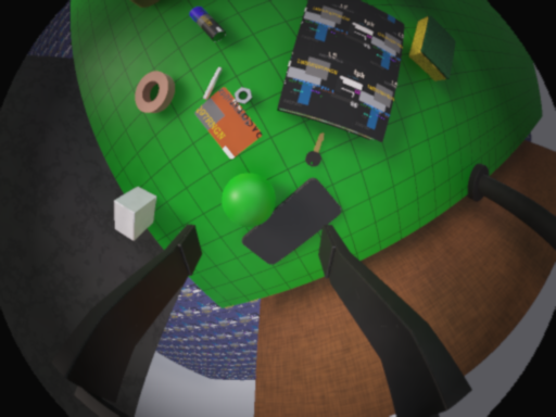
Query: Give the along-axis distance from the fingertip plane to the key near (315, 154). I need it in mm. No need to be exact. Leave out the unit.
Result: 153
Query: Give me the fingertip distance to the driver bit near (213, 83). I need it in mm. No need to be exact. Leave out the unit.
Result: 209
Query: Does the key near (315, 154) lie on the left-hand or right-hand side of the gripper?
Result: right
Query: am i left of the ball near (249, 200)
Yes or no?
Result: No
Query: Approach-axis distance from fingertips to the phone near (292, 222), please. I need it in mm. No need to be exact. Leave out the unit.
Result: 148
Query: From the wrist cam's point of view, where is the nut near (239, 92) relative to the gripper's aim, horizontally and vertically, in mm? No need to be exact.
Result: 34 left, 110 up
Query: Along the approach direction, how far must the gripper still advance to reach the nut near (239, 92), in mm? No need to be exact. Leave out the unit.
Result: 147
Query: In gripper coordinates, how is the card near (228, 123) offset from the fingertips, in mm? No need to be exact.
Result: 50 left, 72 up, 155 forward
